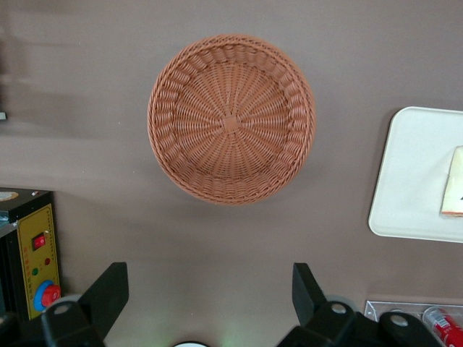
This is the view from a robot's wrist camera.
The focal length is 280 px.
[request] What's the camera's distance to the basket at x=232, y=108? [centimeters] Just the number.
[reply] 52.4
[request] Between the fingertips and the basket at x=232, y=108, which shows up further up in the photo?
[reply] the basket at x=232, y=108
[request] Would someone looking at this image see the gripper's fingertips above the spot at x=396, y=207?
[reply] no
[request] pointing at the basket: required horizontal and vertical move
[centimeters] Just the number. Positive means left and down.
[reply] [-1.3, -12.0]
